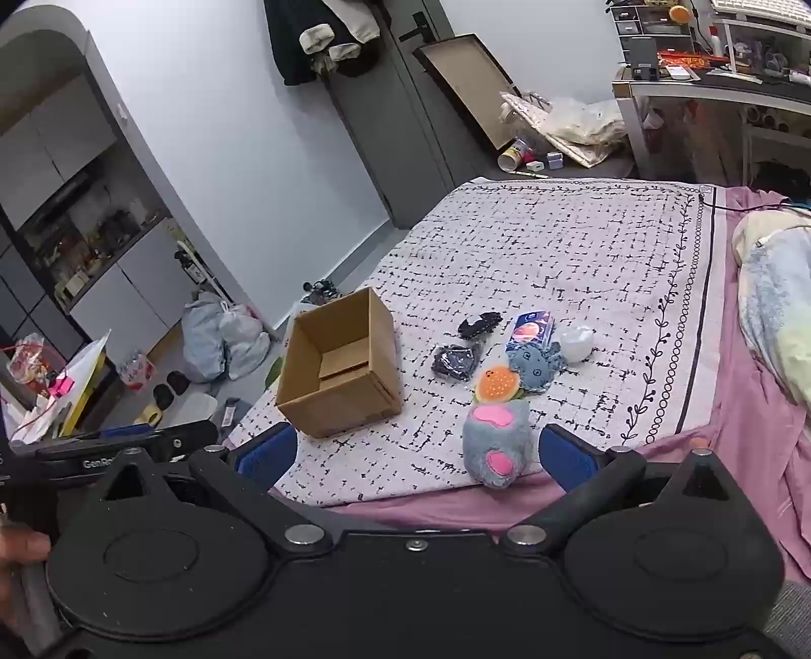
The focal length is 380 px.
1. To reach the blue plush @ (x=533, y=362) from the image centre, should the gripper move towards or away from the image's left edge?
away from
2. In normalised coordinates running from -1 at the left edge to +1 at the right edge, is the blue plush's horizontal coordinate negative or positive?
positive
